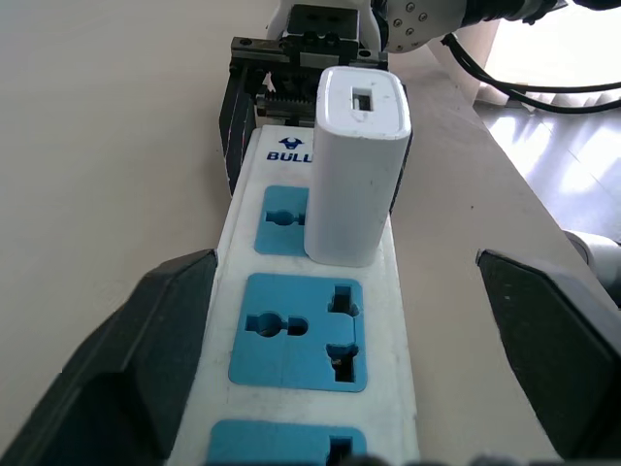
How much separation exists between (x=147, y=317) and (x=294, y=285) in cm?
5.5

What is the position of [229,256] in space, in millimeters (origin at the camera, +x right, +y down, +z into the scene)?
(-26, 7, 124)

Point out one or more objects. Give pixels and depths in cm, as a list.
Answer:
- white charger (356, 160): 9.7 cm

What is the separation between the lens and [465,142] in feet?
0.79

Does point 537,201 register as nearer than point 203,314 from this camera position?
No

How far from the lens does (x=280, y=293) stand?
0.372ft

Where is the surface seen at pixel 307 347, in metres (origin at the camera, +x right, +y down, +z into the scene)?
(-0.001, 0.030, 0.101)

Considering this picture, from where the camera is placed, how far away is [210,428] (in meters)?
0.08

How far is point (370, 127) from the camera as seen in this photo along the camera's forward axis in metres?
0.10

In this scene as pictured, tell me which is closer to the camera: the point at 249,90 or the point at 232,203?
the point at 232,203

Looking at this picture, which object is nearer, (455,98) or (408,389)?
(408,389)

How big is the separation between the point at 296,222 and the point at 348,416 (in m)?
0.07

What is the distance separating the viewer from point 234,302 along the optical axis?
111 mm

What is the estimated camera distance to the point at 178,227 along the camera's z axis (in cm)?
17.6

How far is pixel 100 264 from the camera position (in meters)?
0.16

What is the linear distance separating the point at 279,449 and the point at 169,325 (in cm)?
3.9

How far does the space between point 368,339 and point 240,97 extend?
136 millimetres

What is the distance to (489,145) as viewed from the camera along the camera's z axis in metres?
0.24
